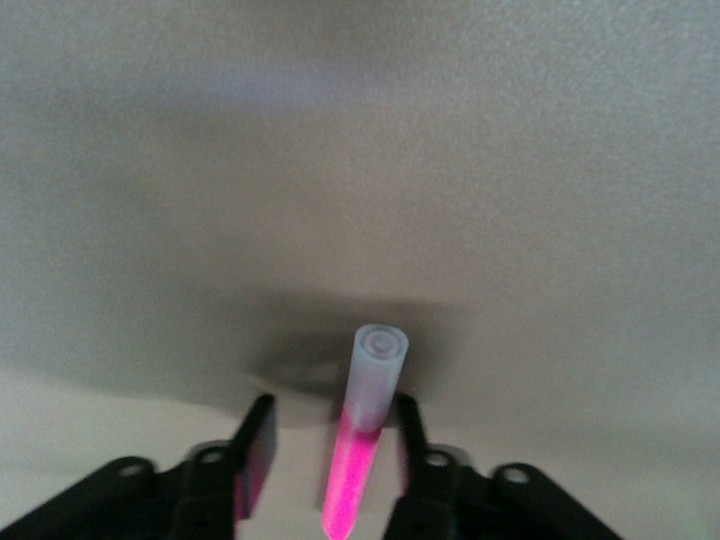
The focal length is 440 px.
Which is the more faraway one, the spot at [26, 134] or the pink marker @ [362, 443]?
the pink marker @ [362, 443]
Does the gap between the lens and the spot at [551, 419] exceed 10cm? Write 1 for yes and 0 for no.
1
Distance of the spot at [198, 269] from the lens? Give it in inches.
~4.6in
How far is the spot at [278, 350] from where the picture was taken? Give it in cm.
~13.8cm
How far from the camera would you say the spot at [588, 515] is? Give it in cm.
~9.4cm
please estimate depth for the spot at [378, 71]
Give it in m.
~0.086m
